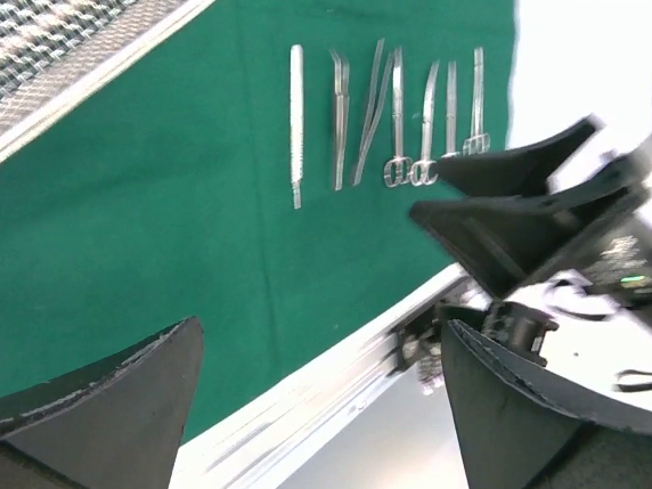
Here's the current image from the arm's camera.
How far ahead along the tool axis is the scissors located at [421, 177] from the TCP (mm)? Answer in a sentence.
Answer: It's 346 mm.
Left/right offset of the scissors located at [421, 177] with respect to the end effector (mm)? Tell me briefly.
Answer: About 97 mm to the right, I think.
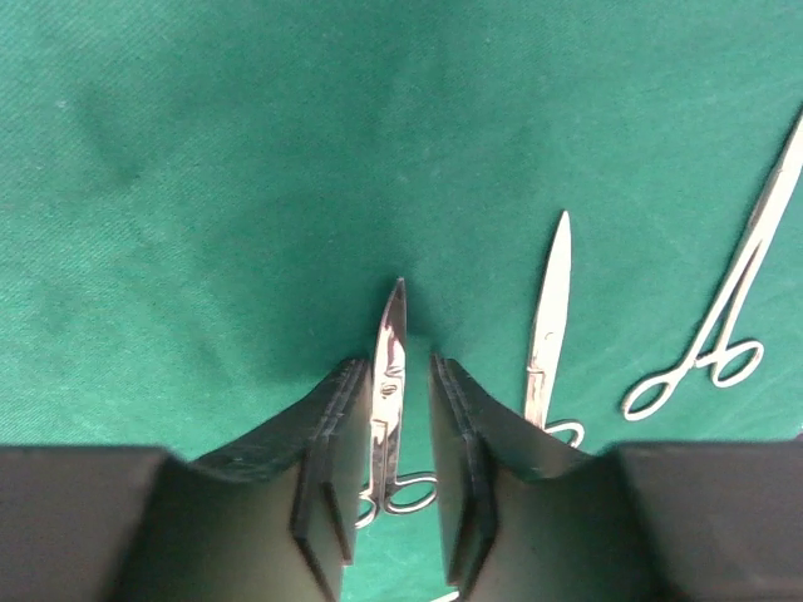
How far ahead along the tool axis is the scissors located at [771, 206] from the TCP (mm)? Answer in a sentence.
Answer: It's 40 mm.
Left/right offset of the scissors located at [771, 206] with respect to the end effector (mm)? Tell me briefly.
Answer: About 121 mm to the right, I think.
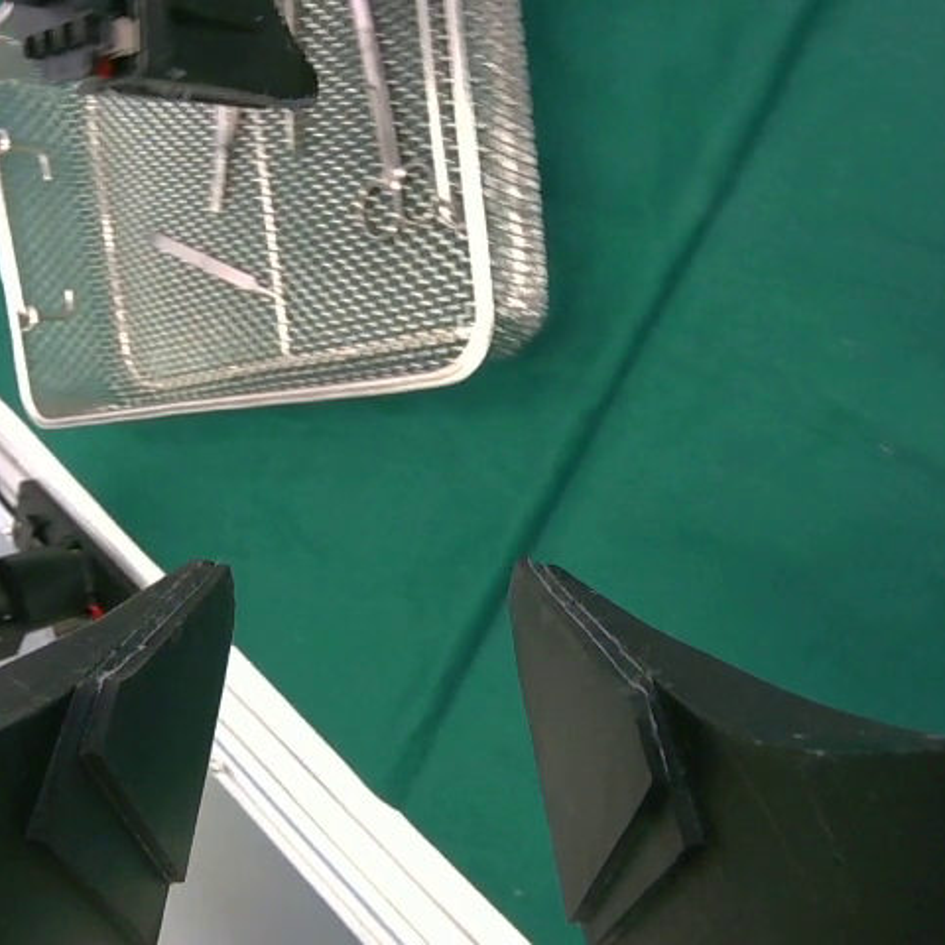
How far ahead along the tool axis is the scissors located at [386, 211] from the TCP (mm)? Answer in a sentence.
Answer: It's 260 mm.
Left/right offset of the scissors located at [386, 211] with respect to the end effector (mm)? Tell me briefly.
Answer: About 10 mm to the right, I think.
